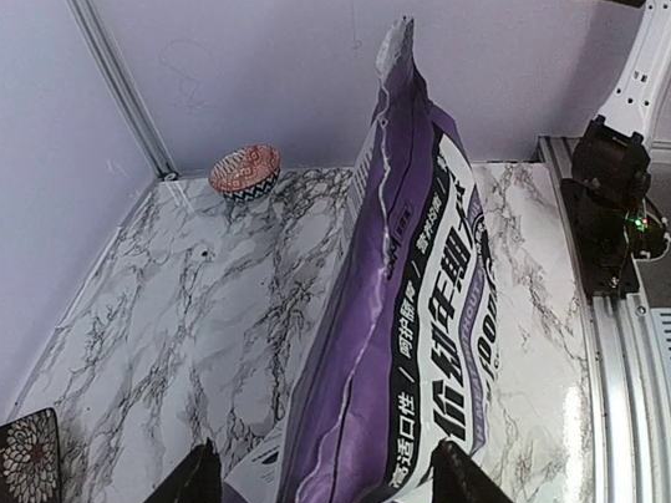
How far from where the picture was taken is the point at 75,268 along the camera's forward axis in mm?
618

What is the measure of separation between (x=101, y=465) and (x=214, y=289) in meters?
0.271

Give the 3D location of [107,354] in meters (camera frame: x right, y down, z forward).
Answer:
(-0.307, 0.140, 0.500)

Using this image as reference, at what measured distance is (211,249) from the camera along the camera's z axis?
0.598m

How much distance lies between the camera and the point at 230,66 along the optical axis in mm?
643

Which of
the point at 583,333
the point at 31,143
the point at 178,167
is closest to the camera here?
the point at 583,333

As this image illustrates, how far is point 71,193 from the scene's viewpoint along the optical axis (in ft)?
2.007

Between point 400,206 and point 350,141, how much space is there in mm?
555

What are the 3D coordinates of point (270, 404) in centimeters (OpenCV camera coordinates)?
(-6.6, 15.8, 41.3)

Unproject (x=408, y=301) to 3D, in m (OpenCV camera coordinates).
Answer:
(0.030, 0.021, 0.172)

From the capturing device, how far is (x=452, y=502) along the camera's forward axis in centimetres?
7.6

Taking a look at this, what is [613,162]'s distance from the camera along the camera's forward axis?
358mm

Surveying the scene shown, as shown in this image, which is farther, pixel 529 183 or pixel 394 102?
pixel 529 183

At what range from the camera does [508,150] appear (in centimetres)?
65.3

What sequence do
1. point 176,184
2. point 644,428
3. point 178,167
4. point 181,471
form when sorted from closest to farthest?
1. point 181,471
2. point 644,428
3. point 176,184
4. point 178,167

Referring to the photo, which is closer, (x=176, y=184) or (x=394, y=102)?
(x=394, y=102)

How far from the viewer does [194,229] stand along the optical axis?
63.9 centimetres

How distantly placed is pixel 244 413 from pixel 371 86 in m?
0.502

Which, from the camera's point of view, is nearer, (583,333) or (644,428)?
(644,428)

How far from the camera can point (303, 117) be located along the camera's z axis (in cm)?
69.2

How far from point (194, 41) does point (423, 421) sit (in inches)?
26.78

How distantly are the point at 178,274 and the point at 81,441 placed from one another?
271 mm

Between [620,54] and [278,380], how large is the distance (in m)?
0.652
